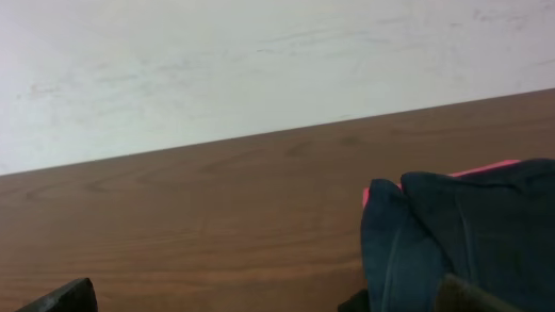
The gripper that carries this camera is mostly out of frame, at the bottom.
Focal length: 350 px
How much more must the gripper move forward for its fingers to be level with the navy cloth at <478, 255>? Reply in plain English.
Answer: In the gripper's forward direction, the gap from the tips to the navy cloth at <478, 255> measures 0.147 m.
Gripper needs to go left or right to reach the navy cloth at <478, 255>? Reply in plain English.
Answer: With respect to the fingers, the navy cloth at <478, 255> is located on the right.
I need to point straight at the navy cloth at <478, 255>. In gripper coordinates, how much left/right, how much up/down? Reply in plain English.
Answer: In the end effector's frame, pointing the fingers straight at the navy cloth at <478, 255> calls for a shift of 0.167 m to the right and 0.093 m down.
